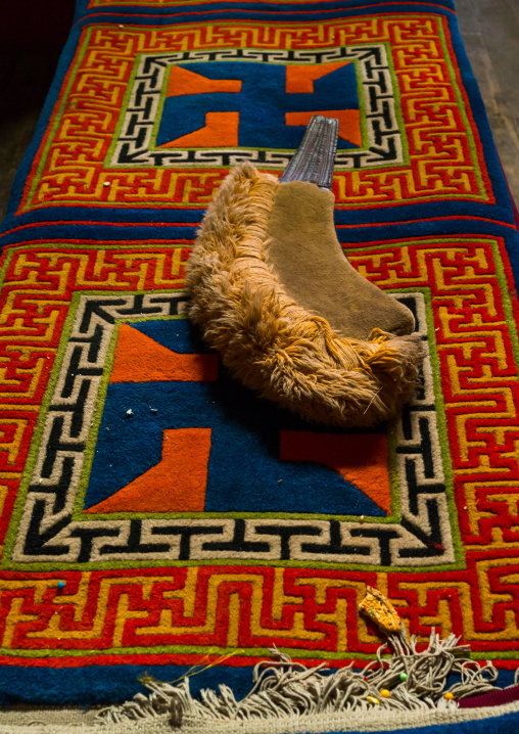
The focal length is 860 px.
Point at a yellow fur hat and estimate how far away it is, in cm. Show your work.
Location: (283, 322)
Edges: (201, 226), (377, 422)
Size in the image = √((377 − 201)² + (422 − 226)²) = 263 px
Real size ≈ 31.0 cm
Depth = focal length × real size ÷ size in the image = 860 × 31.0 ÷ 263 = 101.4 cm
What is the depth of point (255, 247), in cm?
109.0
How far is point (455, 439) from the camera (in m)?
1.008
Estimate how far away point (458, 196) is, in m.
1.227
